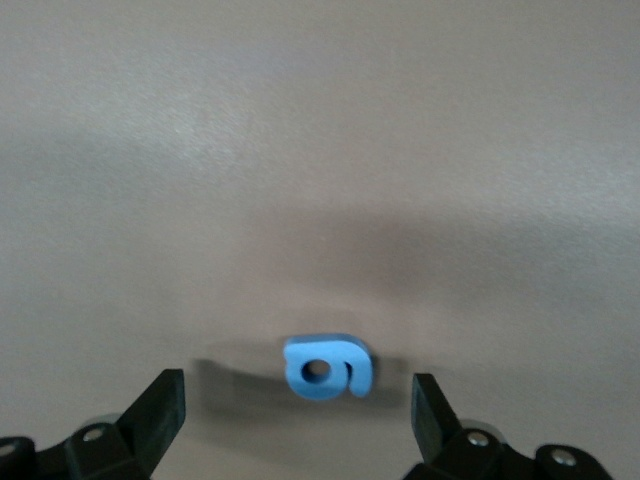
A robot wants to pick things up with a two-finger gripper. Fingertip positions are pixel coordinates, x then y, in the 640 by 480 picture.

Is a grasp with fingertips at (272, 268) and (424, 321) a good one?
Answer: No

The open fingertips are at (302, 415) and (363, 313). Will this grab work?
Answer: Yes

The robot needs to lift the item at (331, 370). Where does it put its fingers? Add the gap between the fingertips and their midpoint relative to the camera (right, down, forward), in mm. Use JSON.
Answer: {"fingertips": [[236, 373], [423, 356]], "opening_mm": 74, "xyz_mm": [2, 48, 153]}

